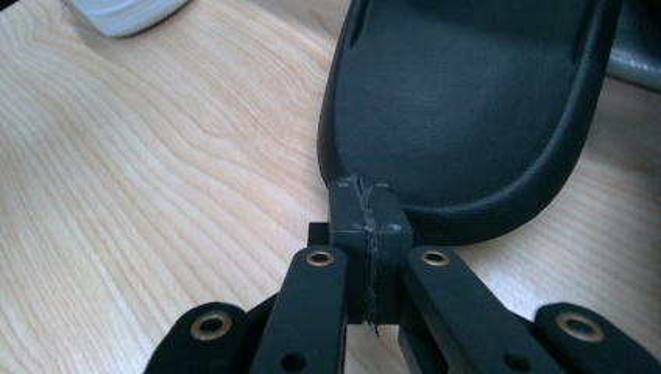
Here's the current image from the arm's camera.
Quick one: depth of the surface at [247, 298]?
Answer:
I'd say 12.4cm.
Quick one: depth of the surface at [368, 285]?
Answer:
I'd say 7.8cm.
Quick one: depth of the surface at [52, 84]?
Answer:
I'd say 22.9cm.
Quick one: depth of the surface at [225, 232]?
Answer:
I'd say 14.1cm.
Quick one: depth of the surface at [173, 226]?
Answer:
I'd say 14.8cm.
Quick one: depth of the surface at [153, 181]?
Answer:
I'd say 16.4cm.
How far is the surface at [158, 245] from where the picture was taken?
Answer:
Looks like 14.5cm.
